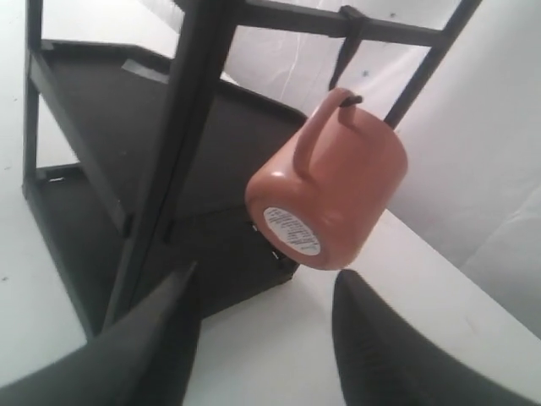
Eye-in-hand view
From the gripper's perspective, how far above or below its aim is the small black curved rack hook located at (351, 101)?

3.1 cm up

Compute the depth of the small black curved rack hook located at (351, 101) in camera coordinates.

26.1 cm

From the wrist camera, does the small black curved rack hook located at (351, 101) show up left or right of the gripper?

right

